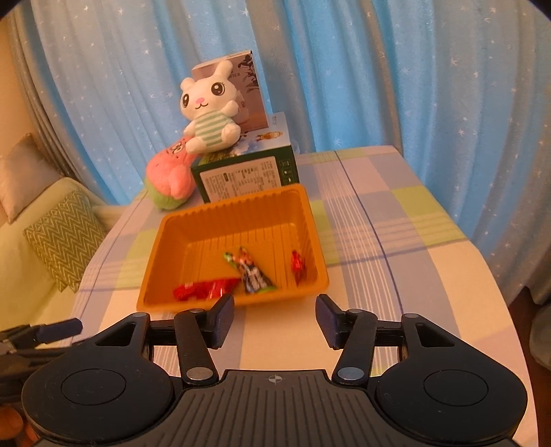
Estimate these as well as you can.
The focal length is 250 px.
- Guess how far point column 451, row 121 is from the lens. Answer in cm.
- ~55.3 cm
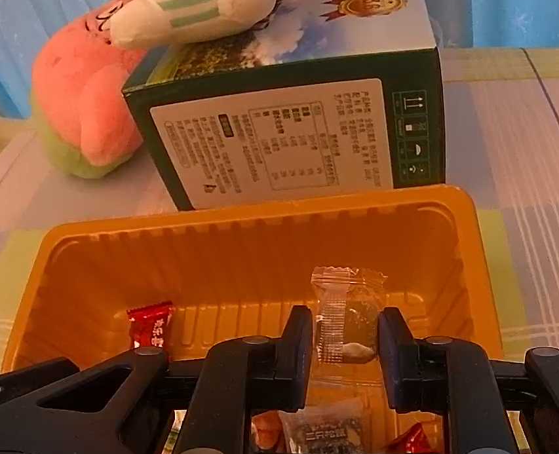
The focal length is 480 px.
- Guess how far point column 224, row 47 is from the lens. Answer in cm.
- ~29.9 cm
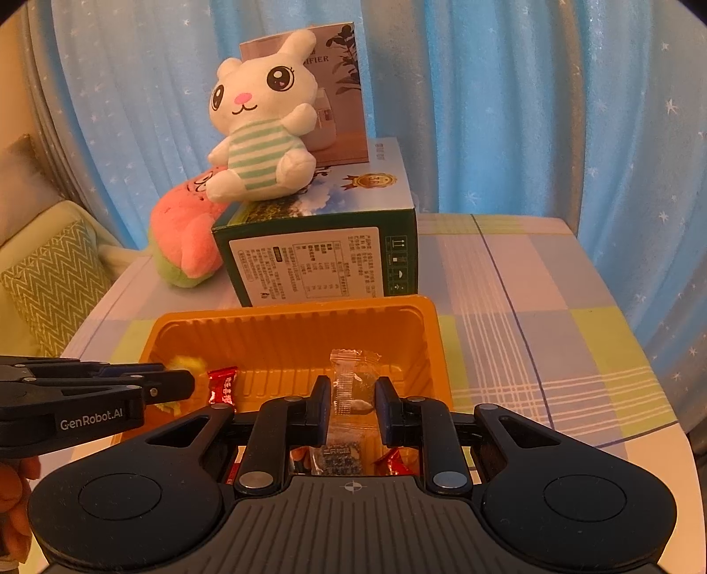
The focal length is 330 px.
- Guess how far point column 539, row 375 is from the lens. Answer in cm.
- ~27.9 cm
